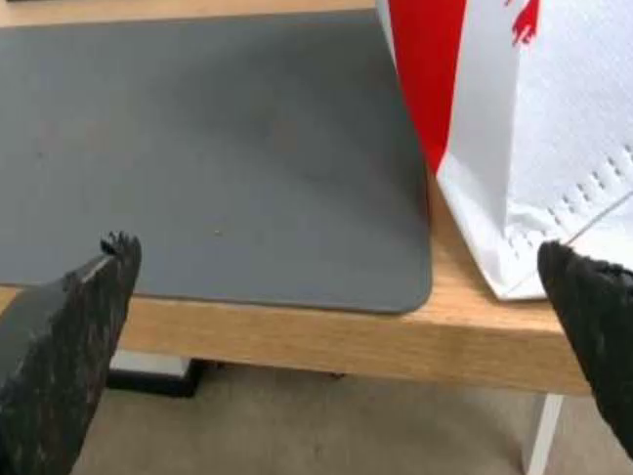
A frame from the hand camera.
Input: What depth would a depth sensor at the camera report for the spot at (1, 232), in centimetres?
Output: 26.2 centimetres
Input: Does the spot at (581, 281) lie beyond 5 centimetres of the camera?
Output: yes
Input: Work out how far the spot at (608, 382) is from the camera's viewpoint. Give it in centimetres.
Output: 10.2 centimetres
